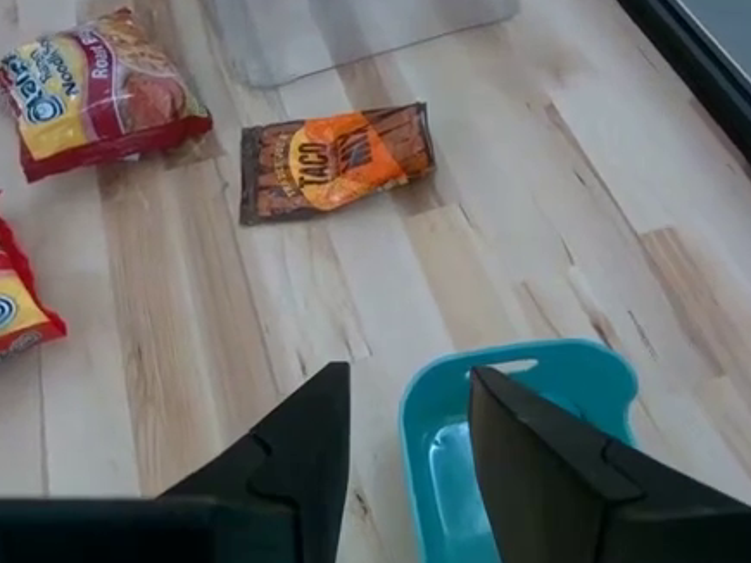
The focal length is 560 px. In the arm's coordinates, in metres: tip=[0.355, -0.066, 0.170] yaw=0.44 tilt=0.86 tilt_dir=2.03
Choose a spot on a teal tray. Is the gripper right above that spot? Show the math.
Teal tray: at (594, 387)
Going straight down, the gripper lands at: (388, 513)
Gap right in the image ≈ 0.095 m
Gap up in the image ≈ 0.049 m
Image right, in the arm's axes = (cos(yaw), sin(yaw)) = (cos(0.44), sin(0.44)) = (0.905, 0.426)
Image up, in the arm's axes = (-sin(yaw), cos(yaw)) = (-0.426, 0.905)
Move = gap right × image right + gap up × image up = 0.095 × (0.905, 0.426) + 0.049 × (-0.426, 0.905) = (0.065, 0.085) m
Goal = tip + move = (0.355, -0.066) + (0.065, 0.085) = (0.420, 0.019) m
Distance to move = √(0.065² + 0.085²) = 0.107 m
Lined up (within 0.02 m)? 0.107 ≥ 0.02, so no
